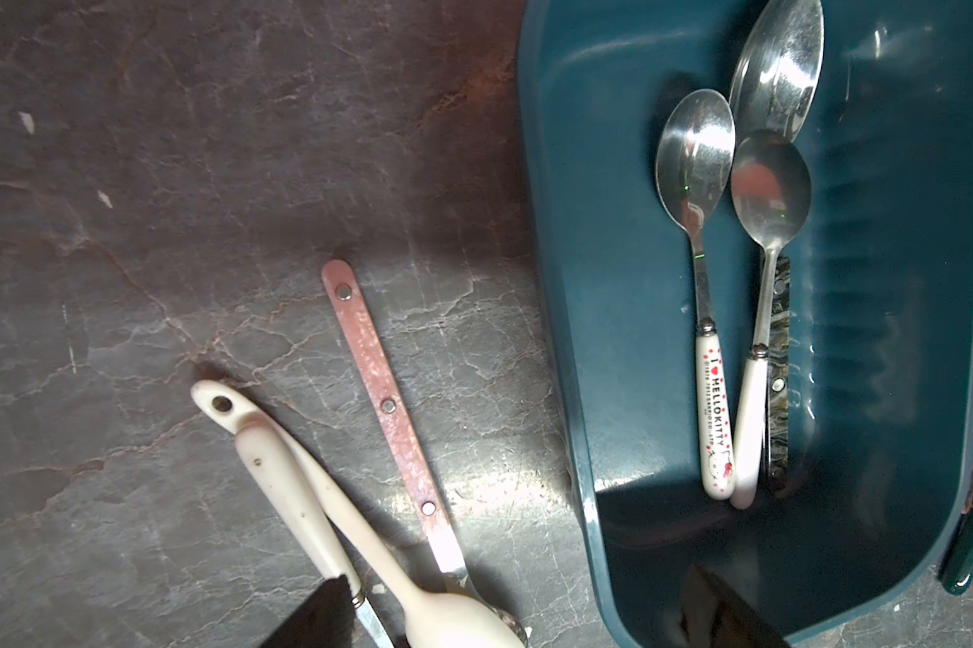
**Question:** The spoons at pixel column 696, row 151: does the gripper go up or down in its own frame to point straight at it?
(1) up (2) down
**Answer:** 1

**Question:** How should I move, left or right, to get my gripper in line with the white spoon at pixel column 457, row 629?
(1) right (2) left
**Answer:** 2

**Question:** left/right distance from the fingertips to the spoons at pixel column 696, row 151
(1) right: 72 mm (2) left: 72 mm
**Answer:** 1

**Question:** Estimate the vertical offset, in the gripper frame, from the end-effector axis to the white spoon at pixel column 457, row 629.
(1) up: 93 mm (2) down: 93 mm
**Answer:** 2

